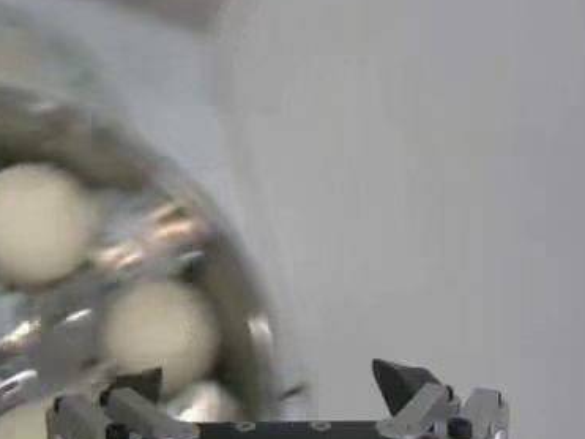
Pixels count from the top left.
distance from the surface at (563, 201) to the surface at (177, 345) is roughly 32.5 centimetres
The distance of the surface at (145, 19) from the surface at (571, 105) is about 59.4 centimetres.
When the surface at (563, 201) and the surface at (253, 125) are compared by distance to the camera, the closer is the surface at (563, 201).
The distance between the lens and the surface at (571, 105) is 44.0 centimetres.
